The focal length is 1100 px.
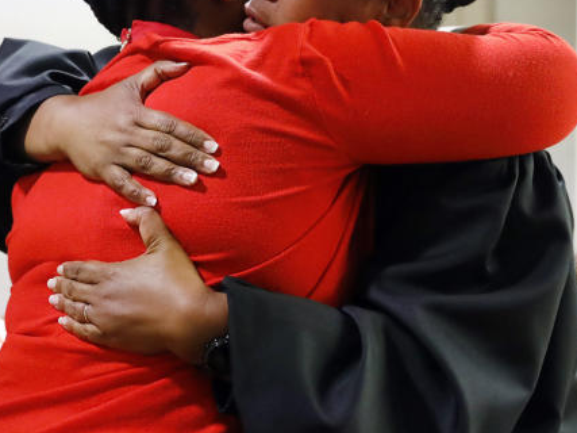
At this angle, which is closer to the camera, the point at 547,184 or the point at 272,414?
the point at 272,414

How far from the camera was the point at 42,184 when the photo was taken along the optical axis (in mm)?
1175

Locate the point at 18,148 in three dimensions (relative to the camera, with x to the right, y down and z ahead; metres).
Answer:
(-0.31, -0.08, 1.25)

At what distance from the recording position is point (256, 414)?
101cm

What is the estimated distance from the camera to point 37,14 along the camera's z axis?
3.28 meters

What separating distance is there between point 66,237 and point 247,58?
26 cm

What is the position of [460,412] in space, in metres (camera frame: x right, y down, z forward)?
(0.17, 0.19, 1.08)

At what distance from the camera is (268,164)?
1.01 metres

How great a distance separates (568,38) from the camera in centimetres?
483

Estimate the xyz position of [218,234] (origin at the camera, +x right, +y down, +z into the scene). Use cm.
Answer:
(-7, 2, 104)

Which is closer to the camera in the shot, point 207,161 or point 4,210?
point 207,161

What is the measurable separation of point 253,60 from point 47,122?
275mm

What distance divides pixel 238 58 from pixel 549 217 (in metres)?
0.38

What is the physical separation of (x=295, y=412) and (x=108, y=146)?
319mm

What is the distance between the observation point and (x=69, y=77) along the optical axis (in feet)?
4.52

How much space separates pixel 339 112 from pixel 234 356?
242 millimetres

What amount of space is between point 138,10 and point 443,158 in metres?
0.41

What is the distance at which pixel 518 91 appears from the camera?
3.54 ft

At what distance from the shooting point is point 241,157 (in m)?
1.02

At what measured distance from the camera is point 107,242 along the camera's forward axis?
3.53 ft
